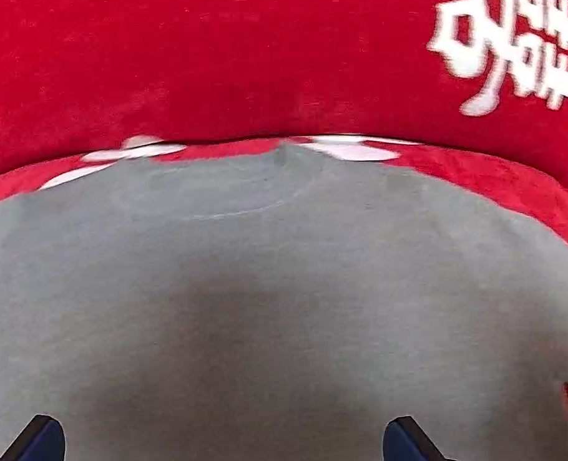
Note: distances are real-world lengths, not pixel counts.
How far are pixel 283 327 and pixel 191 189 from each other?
0.451 feet

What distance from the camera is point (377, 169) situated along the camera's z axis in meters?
0.301

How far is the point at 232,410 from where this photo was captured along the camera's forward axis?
0.164 m

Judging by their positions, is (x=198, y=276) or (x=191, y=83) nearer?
(x=198, y=276)

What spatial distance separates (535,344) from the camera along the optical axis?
7.76 inches

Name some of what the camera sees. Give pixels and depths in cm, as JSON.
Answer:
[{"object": "red cover", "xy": [157, 20], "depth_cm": 24.9}]

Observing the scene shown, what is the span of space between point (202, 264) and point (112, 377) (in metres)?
0.087

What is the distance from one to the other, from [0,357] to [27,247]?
0.092 m

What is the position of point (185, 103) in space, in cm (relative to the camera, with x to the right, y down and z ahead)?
(-7.8, -10.9, 30.4)

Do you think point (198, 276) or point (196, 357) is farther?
point (198, 276)

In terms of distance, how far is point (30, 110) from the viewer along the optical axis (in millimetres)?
279

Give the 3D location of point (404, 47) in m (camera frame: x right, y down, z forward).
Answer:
(0.101, -0.152, 0.279)

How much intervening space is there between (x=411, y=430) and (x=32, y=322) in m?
0.211

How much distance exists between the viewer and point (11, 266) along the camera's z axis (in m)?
0.220

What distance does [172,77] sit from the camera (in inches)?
11.14

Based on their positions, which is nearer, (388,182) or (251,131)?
(388,182)

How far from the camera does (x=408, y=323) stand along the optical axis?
0.203 m

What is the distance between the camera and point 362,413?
0.546 ft
